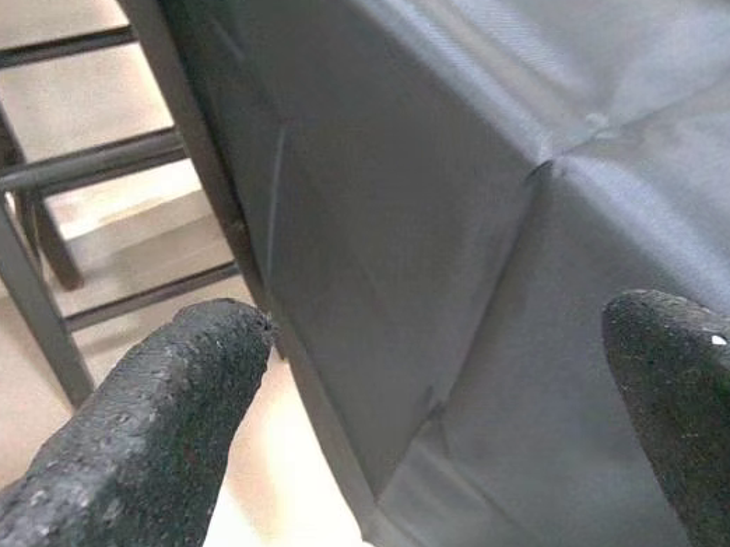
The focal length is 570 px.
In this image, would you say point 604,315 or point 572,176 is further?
point 572,176

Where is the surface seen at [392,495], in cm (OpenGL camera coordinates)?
(2.1, -16.9, -43.3)

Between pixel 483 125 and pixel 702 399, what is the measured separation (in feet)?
0.380

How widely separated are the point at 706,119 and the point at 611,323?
0.086 meters

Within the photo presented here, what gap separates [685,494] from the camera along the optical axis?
78mm

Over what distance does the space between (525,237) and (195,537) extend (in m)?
0.127

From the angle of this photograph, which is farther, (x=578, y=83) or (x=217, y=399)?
(x=578, y=83)

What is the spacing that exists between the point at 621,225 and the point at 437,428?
0.193 meters

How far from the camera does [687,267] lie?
128 mm

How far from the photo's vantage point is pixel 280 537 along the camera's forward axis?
0.752m

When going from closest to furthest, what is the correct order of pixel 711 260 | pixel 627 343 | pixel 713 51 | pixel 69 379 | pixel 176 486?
pixel 176 486
pixel 627 343
pixel 711 260
pixel 713 51
pixel 69 379

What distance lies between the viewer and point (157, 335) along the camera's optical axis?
0.267 feet

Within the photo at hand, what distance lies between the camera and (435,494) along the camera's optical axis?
0.351 metres

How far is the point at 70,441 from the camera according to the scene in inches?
2.45

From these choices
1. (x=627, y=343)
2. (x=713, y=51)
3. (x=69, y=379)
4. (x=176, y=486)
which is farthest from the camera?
(x=69, y=379)

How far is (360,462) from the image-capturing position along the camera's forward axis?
0.485 meters

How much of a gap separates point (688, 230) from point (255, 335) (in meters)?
0.103

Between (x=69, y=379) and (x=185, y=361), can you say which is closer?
(x=185, y=361)

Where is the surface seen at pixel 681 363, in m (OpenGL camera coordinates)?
(0.044, -0.013, -0.078)

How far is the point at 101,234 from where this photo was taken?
94.6 cm

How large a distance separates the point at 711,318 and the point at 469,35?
0.431 feet

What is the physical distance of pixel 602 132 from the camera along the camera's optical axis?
15.2 cm

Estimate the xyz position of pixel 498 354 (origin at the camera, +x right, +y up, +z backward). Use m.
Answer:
(0.051, -0.031, -0.214)
